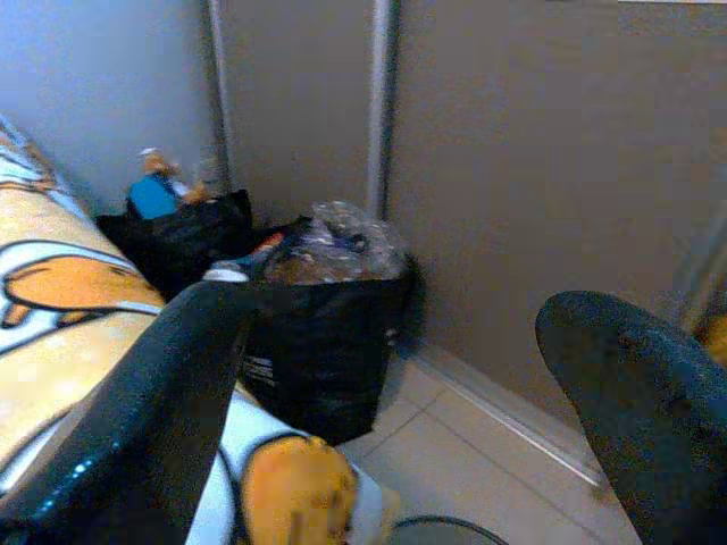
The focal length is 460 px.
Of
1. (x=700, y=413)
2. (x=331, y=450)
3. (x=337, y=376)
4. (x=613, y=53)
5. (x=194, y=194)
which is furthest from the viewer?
(x=194, y=194)

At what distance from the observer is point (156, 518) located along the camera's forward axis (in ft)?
0.204

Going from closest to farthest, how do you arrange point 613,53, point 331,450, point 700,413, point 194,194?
1. point 700,413
2. point 331,450
3. point 613,53
4. point 194,194

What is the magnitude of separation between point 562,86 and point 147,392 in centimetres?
74.9

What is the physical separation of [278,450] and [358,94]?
0.810 m

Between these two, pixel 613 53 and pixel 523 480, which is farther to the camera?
pixel 523 480

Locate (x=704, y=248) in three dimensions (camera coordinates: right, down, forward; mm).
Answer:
(462, -26, 624)

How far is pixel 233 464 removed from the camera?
0.254 meters

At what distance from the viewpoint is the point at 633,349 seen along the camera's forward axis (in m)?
0.072

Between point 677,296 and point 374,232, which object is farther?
point 374,232

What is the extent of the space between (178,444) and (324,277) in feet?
2.725

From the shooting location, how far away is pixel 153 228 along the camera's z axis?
1.074 m

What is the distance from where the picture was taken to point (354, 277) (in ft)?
2.937

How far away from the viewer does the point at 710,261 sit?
0.625 m

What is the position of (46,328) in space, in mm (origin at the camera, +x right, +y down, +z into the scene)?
(-198, 38, 281)

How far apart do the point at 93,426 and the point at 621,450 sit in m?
0.081

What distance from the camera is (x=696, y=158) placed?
1.949ft

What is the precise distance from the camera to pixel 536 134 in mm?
731

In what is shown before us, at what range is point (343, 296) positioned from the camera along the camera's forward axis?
2.811 feet

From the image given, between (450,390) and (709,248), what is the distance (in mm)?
622

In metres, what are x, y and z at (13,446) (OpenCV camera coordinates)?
(-0.167, 0.085, 0.215)

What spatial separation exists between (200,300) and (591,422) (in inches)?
3.03

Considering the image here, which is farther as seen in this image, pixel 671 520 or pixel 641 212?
pixel 641 212
